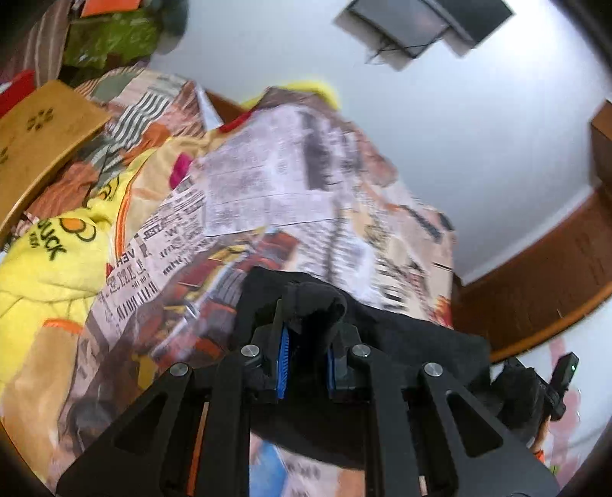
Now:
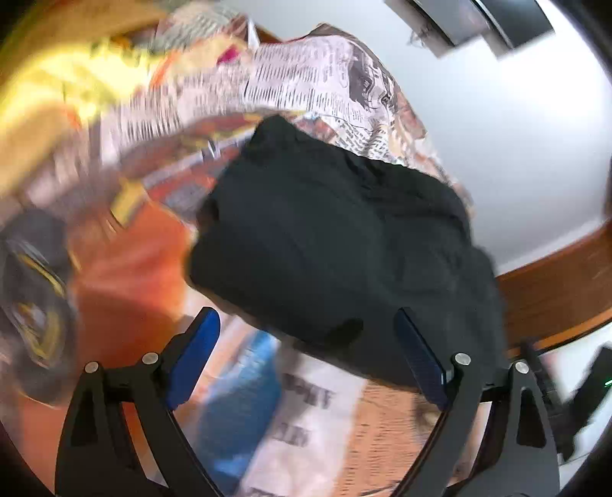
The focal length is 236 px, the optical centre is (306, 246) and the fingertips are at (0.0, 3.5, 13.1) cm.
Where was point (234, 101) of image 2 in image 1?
[196, 238]
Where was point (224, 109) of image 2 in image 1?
[189, 253]
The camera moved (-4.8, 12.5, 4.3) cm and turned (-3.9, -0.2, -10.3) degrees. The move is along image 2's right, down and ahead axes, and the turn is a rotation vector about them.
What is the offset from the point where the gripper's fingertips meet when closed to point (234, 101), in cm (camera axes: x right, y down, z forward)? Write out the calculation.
In image 1: (196, 238)
Lens distortion: too large to triangulate
Depth: about 23.8 cm
Right of the camera: about -8.8 cm
Down from the camera: about -17.6 cm
Offset = (right, down, depth) - fingertips = (-8.8, -17.6, 23.8) - (0.0, 3.5, 13.1) = (-8.8, -21.1, 10.7) cm
Between the fingers? no
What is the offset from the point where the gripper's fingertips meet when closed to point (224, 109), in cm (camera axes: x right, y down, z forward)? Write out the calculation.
In image 1: (189, 253)
Lens distortion: too large to triangulate
Depth: about 22.3 cm
Right of the camera: about -9.3 cm
Down from the camera: about -15.6 cm
Offset = (right, down, depth) - fingertips = (-9.3, -15.6, 22.3) - (0.0, 3.5, 13.1) = (-9.3, -19.1, 9.2) cm
Between the fingers? no
